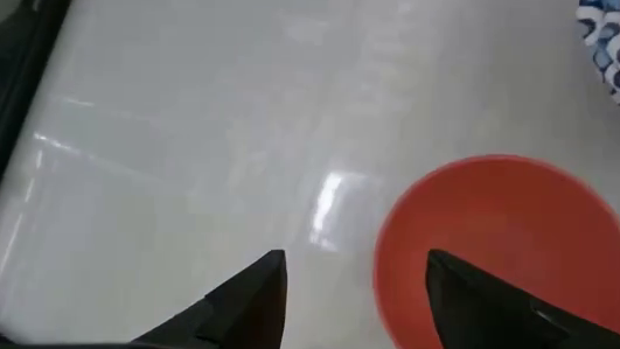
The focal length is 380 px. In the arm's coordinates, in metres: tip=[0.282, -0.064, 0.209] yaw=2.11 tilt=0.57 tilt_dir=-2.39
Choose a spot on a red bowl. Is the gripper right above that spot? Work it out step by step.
Red bowl: pixel (497, 209)
Spot straight below the gripper: (369, 277)
Error right in the image ≈ 0.100 m
Error up in the image ≈ 0.050 m
Image right, in the arm's axes = (cos(yaw), sin(yaw)) = (cos(2.11), sin(2.11)) = (-0.513, 0.858)
Image up, in the arm's axes = (-sin(yaw), cos(yaw)) = (-0.858, -0.513)
Move = error right × image right + error up × image up = 0.100 × (-0.513, 0.858) + 0.050 × (-0.858, -0.513) = (-0.094, 0.060) m
New position = tip + move = (0.282, -0.064) + (-0.094, 0.060) = (0.188, -0.004) m
Length of the move = √((-0.094)² + 0.060²) = 0.112 m
Lined up (within 0.02 m)? 0.112 ≥ 0.02, so no
